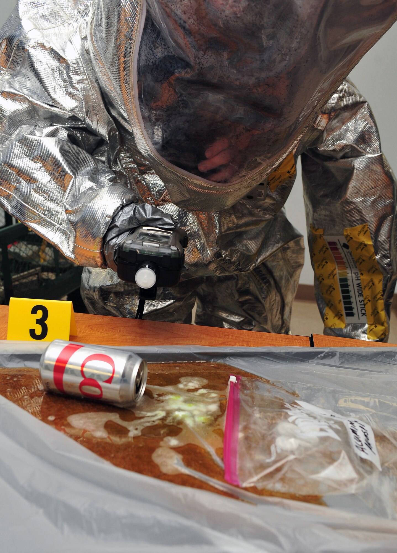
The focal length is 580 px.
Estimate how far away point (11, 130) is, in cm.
89.2
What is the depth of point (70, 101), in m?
0.90
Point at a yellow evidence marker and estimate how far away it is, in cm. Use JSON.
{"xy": [40, 320], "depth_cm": 81.4}
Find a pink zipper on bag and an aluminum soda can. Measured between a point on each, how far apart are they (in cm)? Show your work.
Pink zipper on bag: at (232, 432), depth ≈ 60.8 cm
Aluminum soda can: at (93, 372), depth ≈ 62.9 cm
Offset in the image plane ≈ 16.2 cm
Depth offset = 62.9 − 60.8 = 2.1 cm
Straight-line distance = √(offset in the image plane² + depth offset²) = √(16.2² + 2.1²) = 16.3 cm
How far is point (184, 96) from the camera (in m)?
0.70
